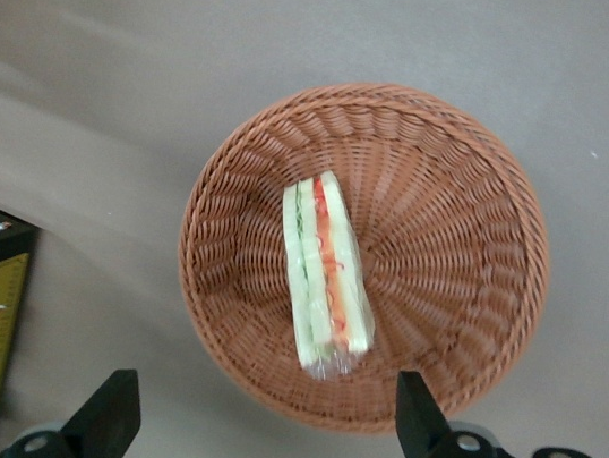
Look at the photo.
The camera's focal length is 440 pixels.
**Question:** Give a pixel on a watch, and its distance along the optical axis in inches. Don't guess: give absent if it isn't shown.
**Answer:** absent

**Question:** If I'm looking through this camera, how far away is the surface at (x=177, y=101) (inches)? Leave out the unit.
**Answer:** 15.5

